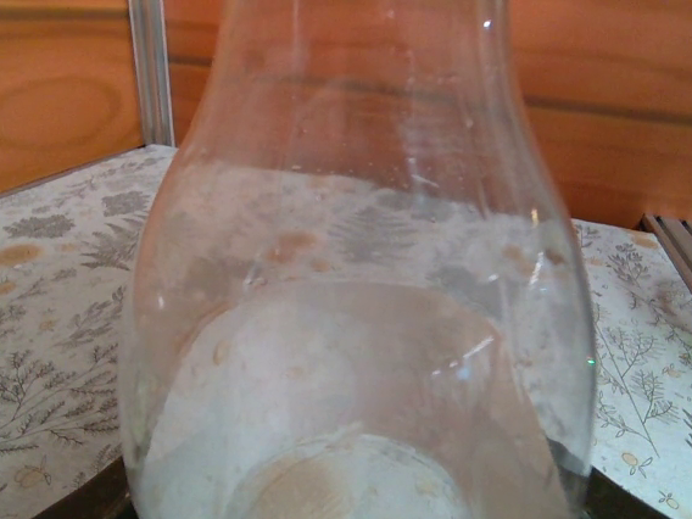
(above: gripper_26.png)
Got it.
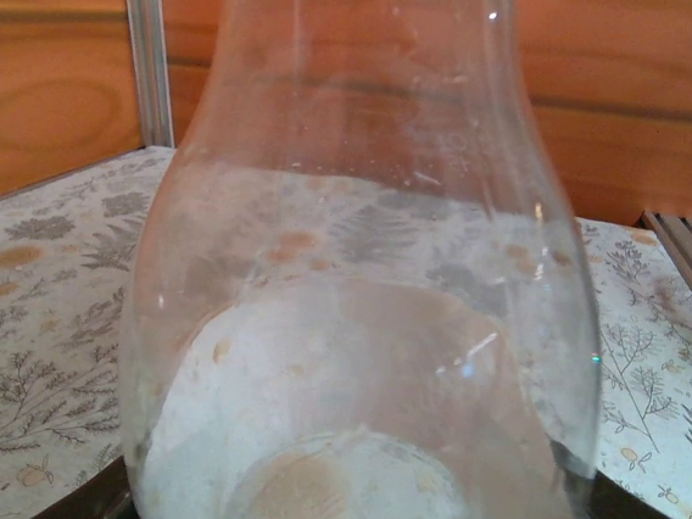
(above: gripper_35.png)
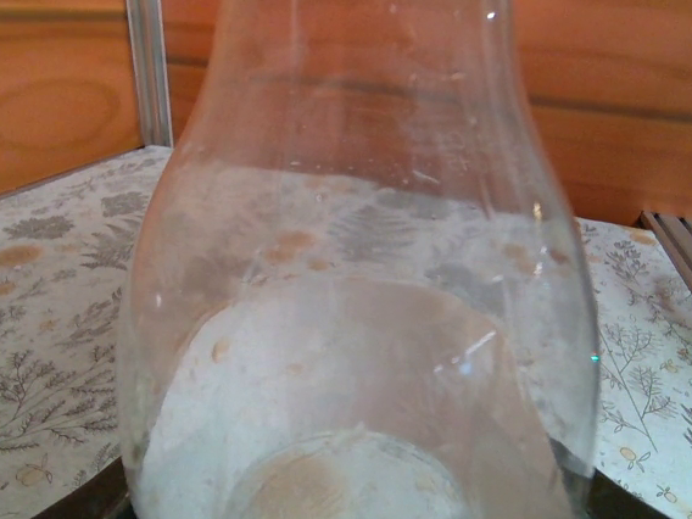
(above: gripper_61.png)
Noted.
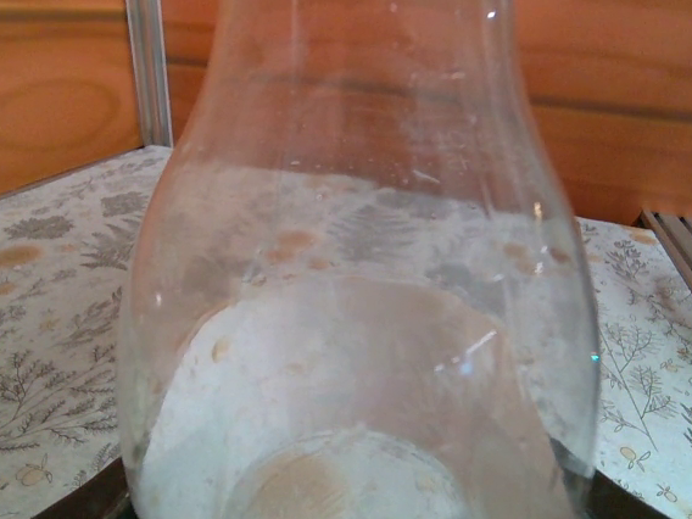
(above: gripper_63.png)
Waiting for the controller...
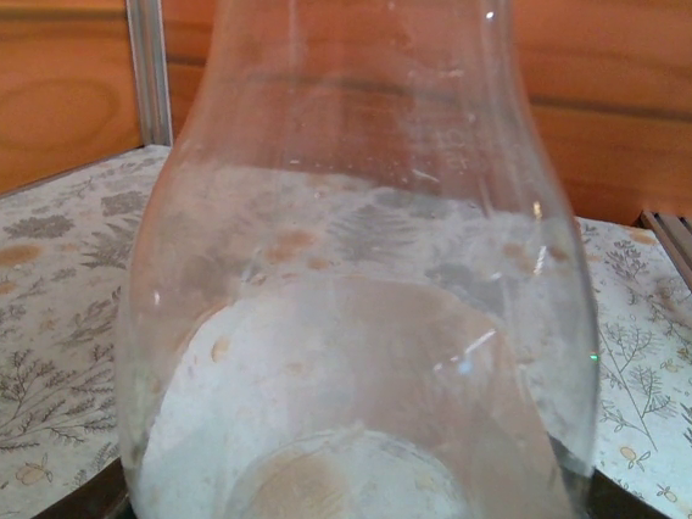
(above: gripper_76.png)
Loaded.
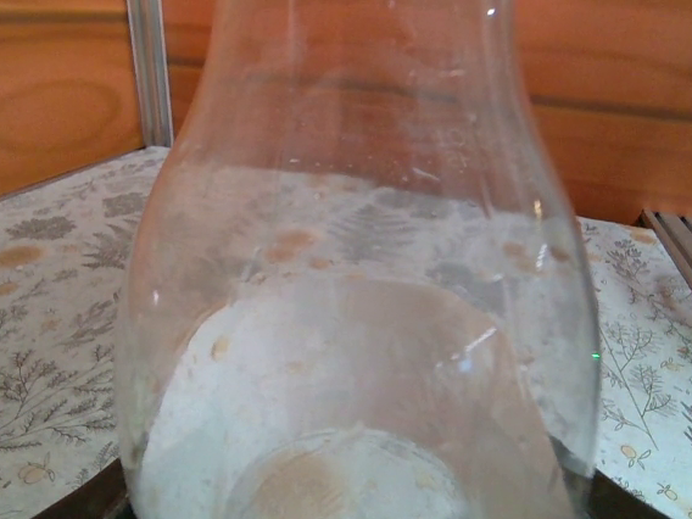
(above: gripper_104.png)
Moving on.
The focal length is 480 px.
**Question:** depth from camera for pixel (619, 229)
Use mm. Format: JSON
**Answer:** {"estimate_mm": 563}

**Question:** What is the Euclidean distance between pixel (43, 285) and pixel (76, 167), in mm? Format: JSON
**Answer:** {"estimate_mm": 360}

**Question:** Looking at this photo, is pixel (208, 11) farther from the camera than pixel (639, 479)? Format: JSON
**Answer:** {"estimate": true}

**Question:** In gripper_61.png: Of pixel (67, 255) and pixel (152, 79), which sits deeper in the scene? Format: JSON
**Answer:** {"estimate": "pixel (152, 79)"}

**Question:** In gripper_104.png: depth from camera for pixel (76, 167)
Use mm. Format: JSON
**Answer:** {"estimate_mm": 668}

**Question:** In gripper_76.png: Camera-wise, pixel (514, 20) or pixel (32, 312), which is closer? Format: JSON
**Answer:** {"estimate": "pixel (32, 312)"}

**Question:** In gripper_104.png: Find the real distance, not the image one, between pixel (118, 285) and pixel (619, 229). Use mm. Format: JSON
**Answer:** {"estimate_mm": 543}

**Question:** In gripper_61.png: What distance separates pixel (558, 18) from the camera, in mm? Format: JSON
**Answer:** {"estimate_mm": 553}

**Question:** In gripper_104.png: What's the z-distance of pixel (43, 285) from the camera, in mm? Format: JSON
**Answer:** {"estimate_mm": 375}

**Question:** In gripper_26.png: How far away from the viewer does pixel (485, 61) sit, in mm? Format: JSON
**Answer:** {"estimate_mm": 557}

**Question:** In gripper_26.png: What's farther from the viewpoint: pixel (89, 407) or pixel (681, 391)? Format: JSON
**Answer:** {"estimate": "pixel (681, 391)"}

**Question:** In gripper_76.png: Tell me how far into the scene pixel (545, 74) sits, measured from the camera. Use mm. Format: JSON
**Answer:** {"estimate_mm": 581}

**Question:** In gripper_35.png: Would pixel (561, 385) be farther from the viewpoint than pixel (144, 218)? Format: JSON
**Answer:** {"estimate": false}

